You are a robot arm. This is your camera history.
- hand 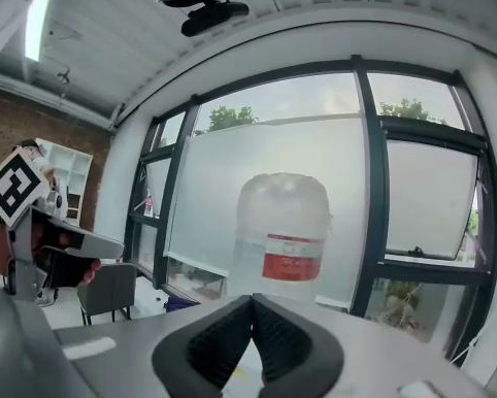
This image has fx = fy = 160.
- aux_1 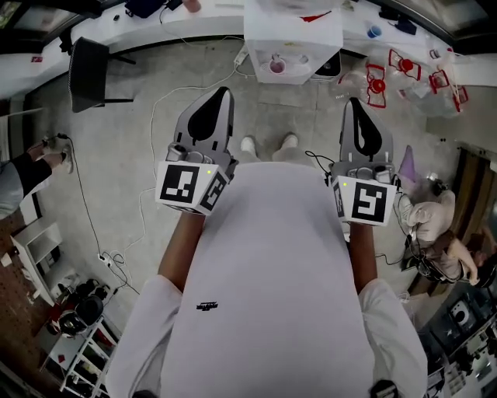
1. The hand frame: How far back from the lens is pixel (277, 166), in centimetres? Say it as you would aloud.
one hundred five centimetres
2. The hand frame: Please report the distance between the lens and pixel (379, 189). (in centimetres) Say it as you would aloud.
sixty-six centimetres
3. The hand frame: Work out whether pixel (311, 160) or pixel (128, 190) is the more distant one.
pixel (128, 190)
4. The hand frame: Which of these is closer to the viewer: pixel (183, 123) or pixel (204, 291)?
pixel (204, 291)
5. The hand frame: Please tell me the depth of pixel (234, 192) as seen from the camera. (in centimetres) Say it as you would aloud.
one hundred seventeen centimetres
